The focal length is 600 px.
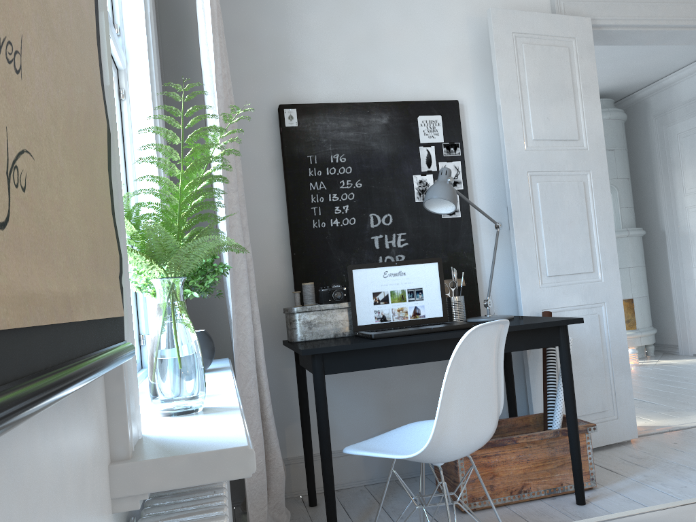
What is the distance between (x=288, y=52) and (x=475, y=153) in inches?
43.6

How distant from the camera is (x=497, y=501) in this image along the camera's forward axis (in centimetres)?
251

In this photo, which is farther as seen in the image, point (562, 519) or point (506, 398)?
point (506, 398)

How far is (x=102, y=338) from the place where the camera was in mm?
629

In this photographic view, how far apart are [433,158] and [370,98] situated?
45cm

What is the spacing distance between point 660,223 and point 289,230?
4990mm

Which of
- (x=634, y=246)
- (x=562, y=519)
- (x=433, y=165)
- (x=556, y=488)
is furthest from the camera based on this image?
(x=634, y=246)

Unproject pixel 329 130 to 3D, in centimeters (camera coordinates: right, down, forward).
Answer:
(-9, -71, 302)

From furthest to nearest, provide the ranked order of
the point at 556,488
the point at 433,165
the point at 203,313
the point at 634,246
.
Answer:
the point at 634,246
the point at 433,165
the point at 203,313
the point at 556,488

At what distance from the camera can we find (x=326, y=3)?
3108 mm

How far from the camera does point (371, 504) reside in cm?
269

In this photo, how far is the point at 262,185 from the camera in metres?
2.98

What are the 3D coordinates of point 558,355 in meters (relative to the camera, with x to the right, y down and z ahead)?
(1.09, 0.43, 3.11)

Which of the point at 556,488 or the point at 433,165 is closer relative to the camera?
the point at 556,488

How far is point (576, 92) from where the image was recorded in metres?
3.28

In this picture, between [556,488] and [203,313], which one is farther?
[203,313]

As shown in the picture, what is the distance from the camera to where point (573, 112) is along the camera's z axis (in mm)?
3261

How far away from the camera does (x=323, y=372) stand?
2258mm

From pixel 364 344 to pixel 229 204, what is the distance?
712mm

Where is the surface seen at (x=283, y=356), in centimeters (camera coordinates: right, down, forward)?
(-32, 41, 296)

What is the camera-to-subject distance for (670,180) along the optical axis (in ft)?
20.2

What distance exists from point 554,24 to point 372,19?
3.27 feet

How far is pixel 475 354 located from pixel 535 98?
192cm
